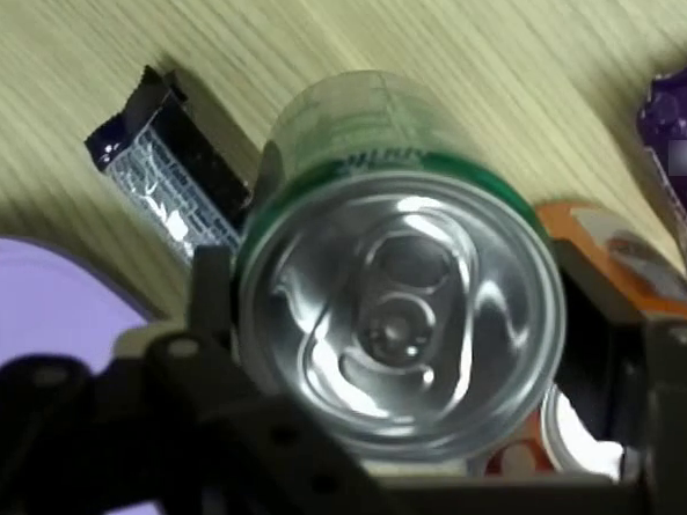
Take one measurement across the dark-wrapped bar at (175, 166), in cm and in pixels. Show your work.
Real size ≈ 3.8 cm
Edge pixels: (125, 199), (211, 143)
Size in pixels = √((211 − 125)² + (199 − 143)²) = 103 px
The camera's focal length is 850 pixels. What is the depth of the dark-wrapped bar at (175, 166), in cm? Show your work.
Depth = focal length × real size ÷ size in pixels = 850 × 3.8 ÷ 103 = 31.4 cm
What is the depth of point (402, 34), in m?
0.291
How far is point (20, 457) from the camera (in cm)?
9.9
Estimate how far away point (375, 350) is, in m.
0.145
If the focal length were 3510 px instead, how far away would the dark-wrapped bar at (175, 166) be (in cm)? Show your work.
Depth = focal length × real size ÷ size in pixels = 3510 × 3.8 ÷ 103 = 129.5 cm
